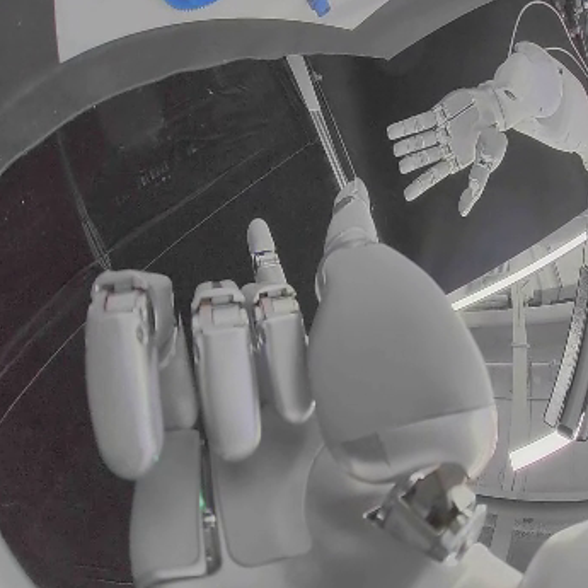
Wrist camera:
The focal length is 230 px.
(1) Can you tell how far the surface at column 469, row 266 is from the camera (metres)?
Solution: 1.051 metres.
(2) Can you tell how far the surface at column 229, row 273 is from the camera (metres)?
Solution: 0.705 metres.
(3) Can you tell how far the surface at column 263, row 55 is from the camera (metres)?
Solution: 0.242 metres.
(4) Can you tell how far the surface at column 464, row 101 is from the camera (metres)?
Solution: 0.220 metres.
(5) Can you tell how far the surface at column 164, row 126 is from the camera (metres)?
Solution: 0.528 metres.
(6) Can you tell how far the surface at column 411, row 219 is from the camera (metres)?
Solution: 1.040 metres.
